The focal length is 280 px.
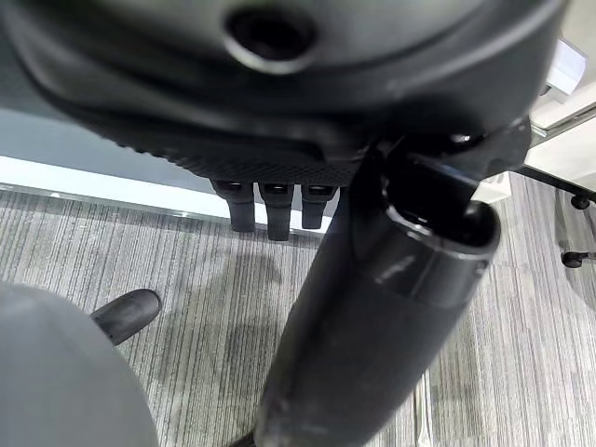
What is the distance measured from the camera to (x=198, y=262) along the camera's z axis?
0.604m

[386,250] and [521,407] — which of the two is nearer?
[386,250]

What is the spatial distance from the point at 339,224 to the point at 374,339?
31 millimetres

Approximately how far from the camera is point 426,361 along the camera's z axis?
0.250 ft

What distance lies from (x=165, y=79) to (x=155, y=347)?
61.6cm

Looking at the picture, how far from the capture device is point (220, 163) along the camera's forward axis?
2.92 inches

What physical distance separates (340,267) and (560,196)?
4.810 ft

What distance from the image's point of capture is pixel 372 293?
6.7 cm

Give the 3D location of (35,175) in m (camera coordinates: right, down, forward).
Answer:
(-0.410, -0.088, 0.415)

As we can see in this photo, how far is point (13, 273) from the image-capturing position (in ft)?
1.608

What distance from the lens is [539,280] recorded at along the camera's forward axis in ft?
3.197

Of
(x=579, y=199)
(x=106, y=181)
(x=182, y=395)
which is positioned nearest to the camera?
(x=106, y=181)

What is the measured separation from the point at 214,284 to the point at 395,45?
2.027ft

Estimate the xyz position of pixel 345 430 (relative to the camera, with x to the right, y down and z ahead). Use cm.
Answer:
(1.1, 6.1, 8.8)

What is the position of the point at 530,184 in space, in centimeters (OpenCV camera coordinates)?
(84.4, -19.2, 108.2)

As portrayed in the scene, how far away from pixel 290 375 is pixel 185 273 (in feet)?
1.847

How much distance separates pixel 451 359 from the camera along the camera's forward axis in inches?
30.47

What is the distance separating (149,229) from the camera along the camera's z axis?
0.584 metres

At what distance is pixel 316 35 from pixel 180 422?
66.9cm

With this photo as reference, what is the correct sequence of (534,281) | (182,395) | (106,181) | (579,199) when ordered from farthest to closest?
(579,199)
(534,281)
(182,395)
(106,181)

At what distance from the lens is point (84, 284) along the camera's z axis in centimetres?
52.4

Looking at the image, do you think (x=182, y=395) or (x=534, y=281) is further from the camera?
(x=534, y=281)

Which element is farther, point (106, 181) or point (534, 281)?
point (534, 281)
